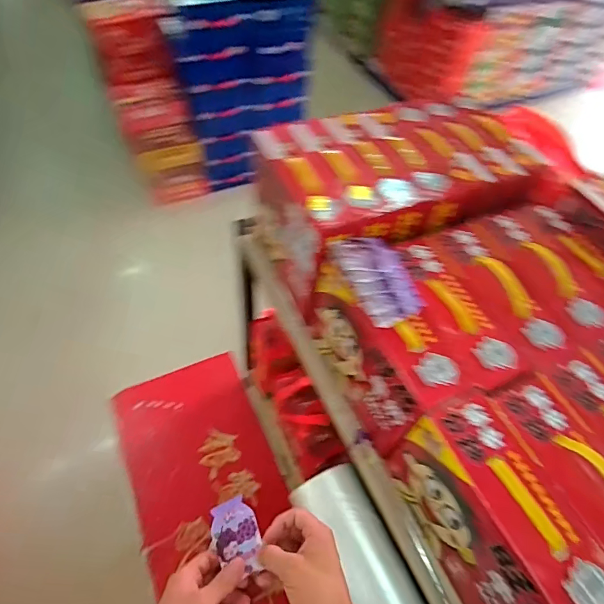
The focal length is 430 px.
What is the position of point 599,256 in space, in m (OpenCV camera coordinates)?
(0.504, -0.078, 0.722)

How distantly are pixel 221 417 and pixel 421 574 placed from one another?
104.0cm

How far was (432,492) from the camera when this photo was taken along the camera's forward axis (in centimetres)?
58.6

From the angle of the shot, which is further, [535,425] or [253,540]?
[535,425]

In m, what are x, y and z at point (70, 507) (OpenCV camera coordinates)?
(-0.708, 0.626, 1.300)

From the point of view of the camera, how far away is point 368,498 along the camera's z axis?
2.300 feet

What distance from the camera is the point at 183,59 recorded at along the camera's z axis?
1.77 m

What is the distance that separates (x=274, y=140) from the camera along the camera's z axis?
0.75m

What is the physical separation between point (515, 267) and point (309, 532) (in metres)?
0.51

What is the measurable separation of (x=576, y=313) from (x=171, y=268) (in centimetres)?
193.8

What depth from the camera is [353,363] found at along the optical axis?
2.289ft

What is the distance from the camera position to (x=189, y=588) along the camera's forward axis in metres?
0.43

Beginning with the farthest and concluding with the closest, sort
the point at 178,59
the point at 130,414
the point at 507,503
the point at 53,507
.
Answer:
1. the point at 178,59
2. the point at 130,414
3. the point at 53,507
4. the point at 507,503

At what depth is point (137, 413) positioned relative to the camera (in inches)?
60.79

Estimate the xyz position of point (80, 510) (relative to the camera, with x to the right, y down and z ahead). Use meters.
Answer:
(-0.681, 0.639, 1.306)

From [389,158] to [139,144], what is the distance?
5.344 feet

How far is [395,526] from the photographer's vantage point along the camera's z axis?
2.179ft

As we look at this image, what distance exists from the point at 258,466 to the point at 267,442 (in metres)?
0.09

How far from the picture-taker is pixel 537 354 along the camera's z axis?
0.59 meters

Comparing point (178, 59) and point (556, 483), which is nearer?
point (556, 483)

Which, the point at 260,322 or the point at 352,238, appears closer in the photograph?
the point at 352,238

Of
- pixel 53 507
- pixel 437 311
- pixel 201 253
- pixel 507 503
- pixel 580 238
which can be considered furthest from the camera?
pixel 201 253

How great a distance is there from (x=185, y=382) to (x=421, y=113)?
1.23m
